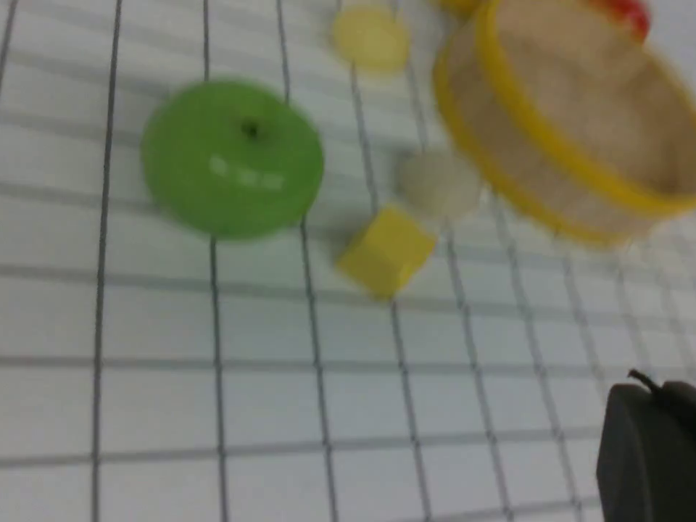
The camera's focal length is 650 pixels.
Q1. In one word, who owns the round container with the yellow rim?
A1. Unknown.

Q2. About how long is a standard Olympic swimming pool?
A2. An Olympic swimming pool is 50 metres long.

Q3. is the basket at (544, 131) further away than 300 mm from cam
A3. yes

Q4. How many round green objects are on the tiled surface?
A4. Just one.

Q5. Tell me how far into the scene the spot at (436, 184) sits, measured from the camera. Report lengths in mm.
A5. 384 mm

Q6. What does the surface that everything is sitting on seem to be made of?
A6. It seems to be made of white tiles with dark lines between them.

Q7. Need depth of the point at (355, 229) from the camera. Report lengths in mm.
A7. 360 mm

